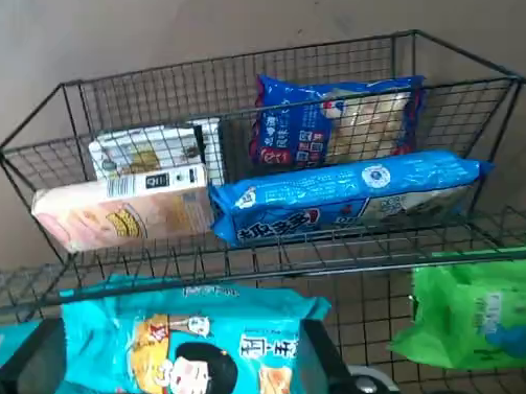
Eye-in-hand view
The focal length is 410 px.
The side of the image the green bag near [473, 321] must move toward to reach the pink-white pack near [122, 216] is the left.
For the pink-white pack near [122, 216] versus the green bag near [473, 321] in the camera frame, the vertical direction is up.
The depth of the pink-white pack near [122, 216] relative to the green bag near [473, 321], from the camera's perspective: farther.
